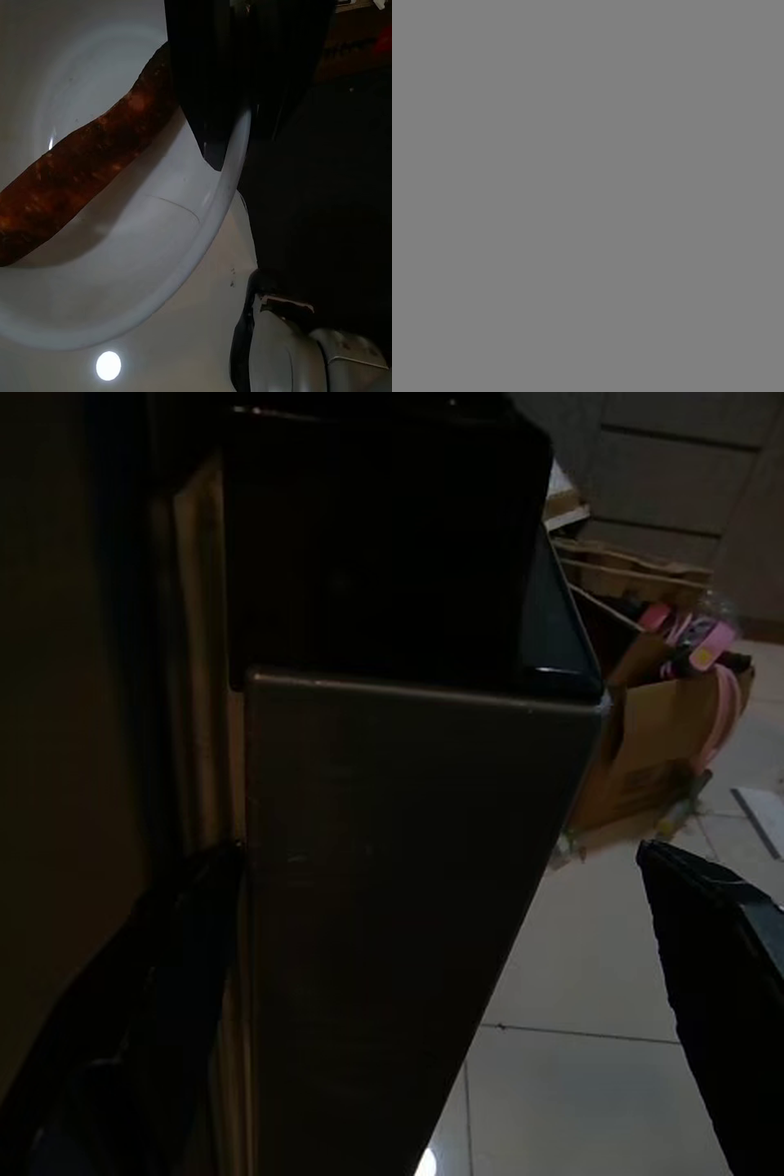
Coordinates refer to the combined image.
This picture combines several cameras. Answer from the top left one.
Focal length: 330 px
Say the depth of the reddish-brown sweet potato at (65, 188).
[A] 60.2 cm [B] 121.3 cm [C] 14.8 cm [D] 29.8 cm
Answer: C
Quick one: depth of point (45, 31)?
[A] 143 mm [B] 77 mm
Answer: A
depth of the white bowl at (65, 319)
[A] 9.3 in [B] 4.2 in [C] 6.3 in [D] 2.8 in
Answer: B
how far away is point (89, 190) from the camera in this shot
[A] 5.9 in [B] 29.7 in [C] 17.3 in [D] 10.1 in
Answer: A
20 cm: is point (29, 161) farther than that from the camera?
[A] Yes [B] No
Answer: B
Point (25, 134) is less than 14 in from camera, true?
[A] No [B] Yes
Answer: B
